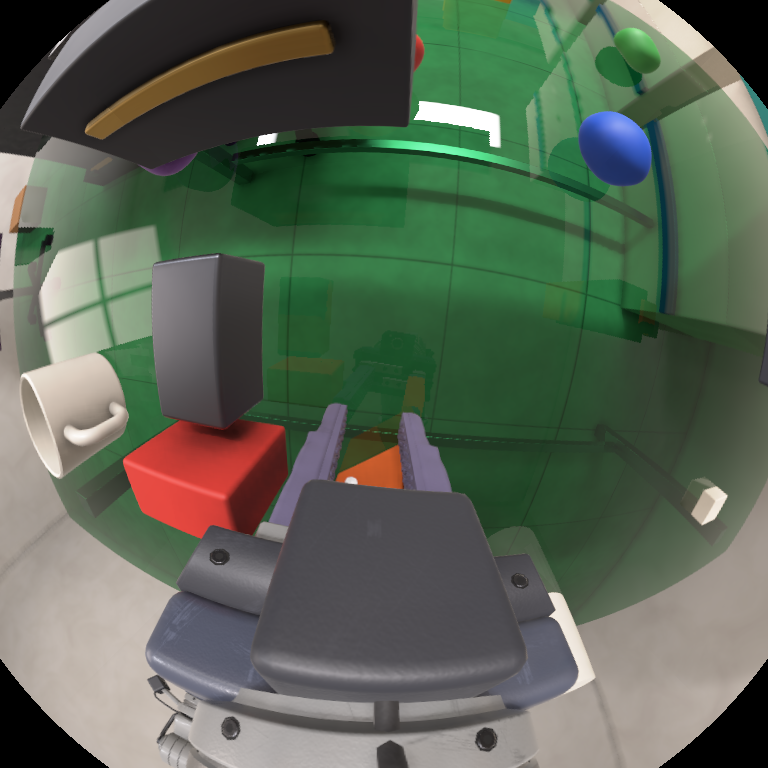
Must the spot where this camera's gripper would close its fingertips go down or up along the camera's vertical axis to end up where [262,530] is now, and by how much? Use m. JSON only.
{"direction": "down", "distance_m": 0.017}

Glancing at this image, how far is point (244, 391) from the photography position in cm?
10.0

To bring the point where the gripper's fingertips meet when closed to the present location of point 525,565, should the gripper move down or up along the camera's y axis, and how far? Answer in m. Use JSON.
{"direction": "down", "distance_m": 0.023}

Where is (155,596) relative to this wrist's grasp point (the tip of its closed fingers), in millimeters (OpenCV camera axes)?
(-1750, 1611, 1064)

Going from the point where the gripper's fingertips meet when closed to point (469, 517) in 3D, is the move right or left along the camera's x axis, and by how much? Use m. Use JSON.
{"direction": "right", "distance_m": 0.021}

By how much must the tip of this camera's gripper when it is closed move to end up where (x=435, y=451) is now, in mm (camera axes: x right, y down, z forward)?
(30, 9, -42)

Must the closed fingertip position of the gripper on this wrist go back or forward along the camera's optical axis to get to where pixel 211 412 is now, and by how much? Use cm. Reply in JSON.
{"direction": "back", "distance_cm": 8.1}

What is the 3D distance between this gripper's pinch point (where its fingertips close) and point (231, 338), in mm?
100

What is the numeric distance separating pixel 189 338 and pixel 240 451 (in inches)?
1.80

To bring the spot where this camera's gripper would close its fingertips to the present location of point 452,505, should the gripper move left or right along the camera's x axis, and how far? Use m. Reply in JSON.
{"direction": "right", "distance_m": 0.018}

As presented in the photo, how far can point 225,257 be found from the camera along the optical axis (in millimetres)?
74

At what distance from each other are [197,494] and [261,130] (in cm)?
14.4

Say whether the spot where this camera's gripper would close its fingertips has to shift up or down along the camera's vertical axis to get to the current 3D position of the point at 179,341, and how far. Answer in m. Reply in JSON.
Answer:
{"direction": "up", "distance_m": 0.037}

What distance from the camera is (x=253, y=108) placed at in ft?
0.205

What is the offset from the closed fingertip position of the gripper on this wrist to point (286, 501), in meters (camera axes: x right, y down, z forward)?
(-0.024, 0.015, -0.087)

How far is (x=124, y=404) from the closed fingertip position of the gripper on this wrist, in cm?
22.2

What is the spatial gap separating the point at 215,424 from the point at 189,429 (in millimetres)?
33

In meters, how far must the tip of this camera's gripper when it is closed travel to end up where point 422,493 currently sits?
0.120

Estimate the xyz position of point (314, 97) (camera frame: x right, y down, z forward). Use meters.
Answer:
(-0.024, -0.101, 0.061)

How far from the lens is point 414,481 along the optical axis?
10.4 centimetres
